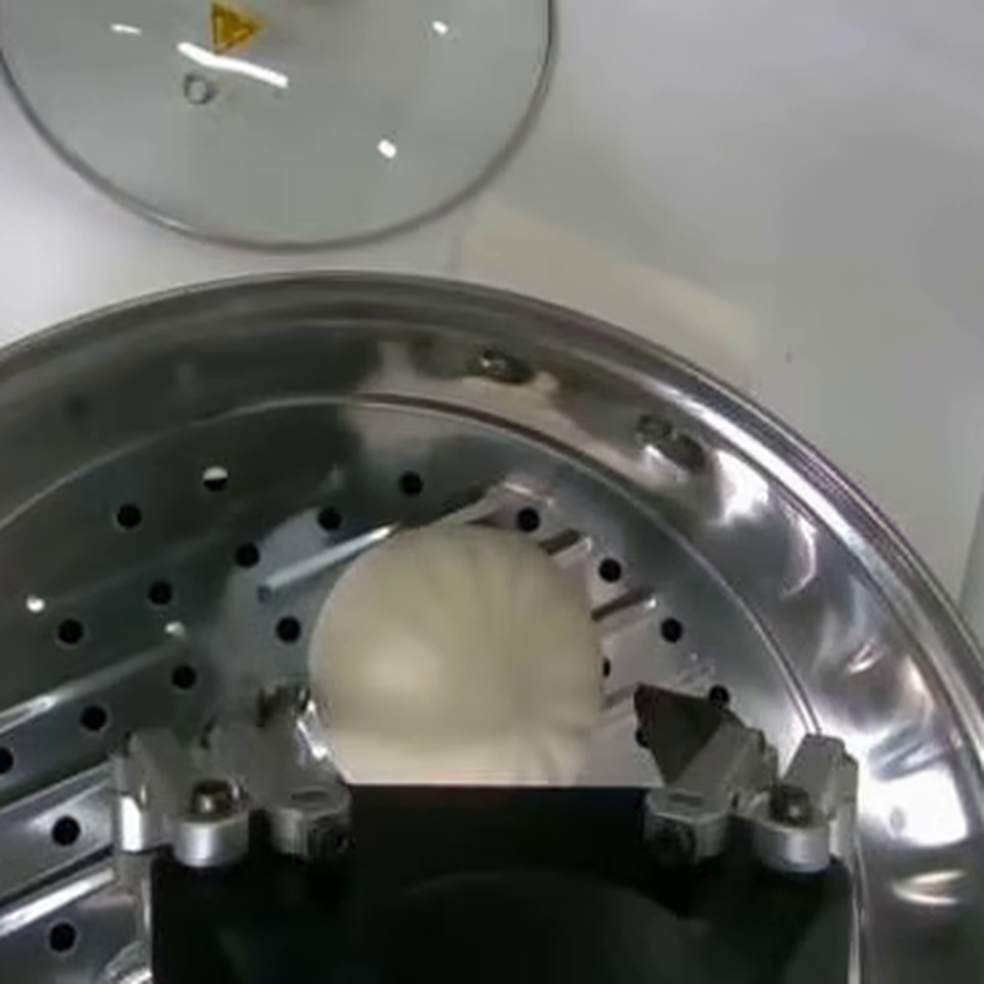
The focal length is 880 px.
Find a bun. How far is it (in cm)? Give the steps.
Pixel: (453, 659)
Edge pixels: (311, 652), (602, 652)
Size in pixels = 602 - 311 = 291 px
Real size: about 8.1 cm
Distance = focal length * real size / size in pixels = 880 * 8.1 / 291 = 24.5 cm
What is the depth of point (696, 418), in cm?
19.9
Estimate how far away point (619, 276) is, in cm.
44.0
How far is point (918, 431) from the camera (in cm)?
44.5
